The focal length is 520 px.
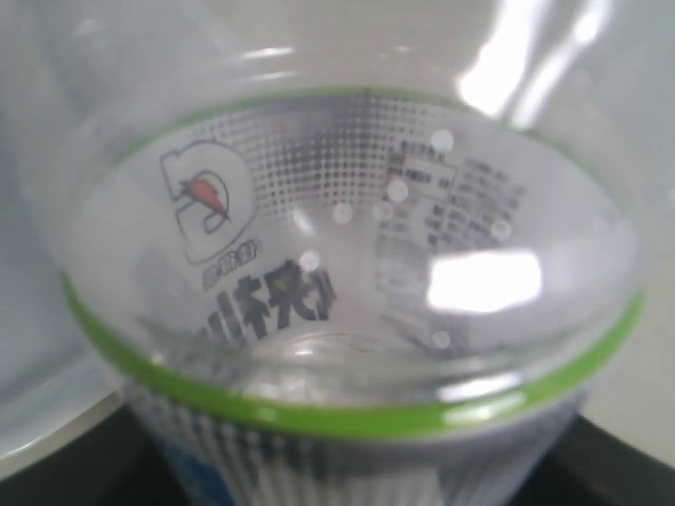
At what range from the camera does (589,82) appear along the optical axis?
37.1 centimetres

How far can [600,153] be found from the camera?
0.348 meters

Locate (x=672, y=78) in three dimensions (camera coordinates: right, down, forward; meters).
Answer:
(0.215, -0.098, 0.335)

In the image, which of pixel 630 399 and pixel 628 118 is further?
pixel 628 118

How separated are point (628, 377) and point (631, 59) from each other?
0.212 m

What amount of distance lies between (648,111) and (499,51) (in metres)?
0.107

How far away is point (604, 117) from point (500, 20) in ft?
0.336

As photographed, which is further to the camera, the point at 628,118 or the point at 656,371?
the point at 628,118

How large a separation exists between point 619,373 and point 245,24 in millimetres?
272

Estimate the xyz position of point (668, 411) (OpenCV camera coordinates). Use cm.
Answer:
(16.6, 9.0, 26.1)

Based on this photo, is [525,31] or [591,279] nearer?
[591,279]

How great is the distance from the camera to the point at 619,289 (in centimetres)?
28.4

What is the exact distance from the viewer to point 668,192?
35.6 centimetres

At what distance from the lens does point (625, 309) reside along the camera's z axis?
27.8 cm

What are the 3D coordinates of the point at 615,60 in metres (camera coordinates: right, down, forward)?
(0.189, -0.116, 0.356)

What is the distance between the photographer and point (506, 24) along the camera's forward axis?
1.249 feet

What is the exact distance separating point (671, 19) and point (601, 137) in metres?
0.080

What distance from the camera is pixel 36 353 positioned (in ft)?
0.569

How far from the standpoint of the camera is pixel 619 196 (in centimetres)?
33.0

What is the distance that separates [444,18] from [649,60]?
13.6cm

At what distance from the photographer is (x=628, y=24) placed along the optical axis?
34.1cm
